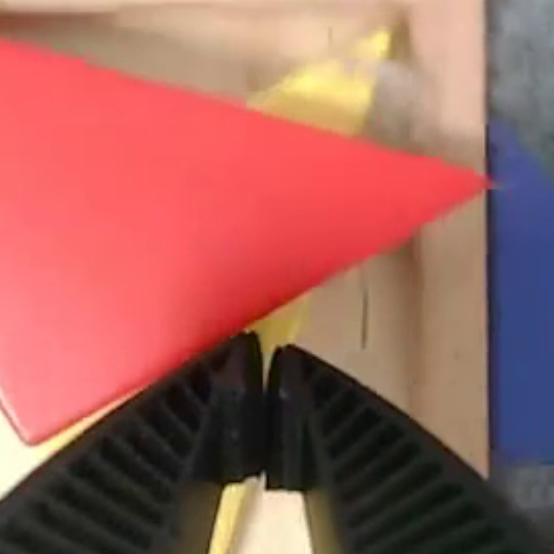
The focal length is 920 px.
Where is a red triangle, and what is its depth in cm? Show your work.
Location: (96, 220)
Edges: (14, 422), (114, 71)
Span in the image = √((114 − 14)² + (422 − 71)²) = 365 px
Actual span ≈ 4.6 cm
Distance = focal length × actual span ÷ span in the image = 920 × 4.6 ÷ 365 = 11.6 cm
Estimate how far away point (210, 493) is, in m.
0.11
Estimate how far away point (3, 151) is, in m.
0.12
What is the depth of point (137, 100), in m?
0.12
